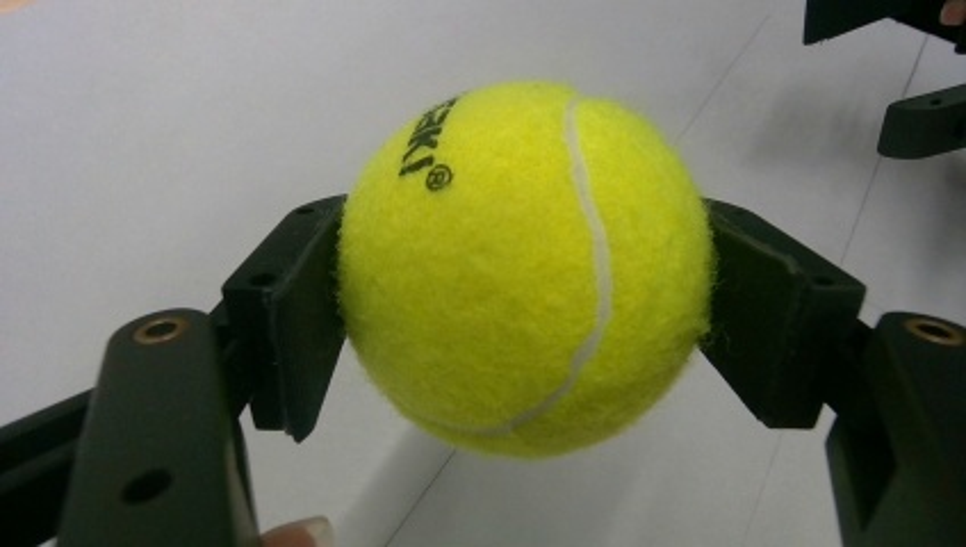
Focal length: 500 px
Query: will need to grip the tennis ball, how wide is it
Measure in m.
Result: 0.066 metres
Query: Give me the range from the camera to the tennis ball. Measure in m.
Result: 0.074 metres
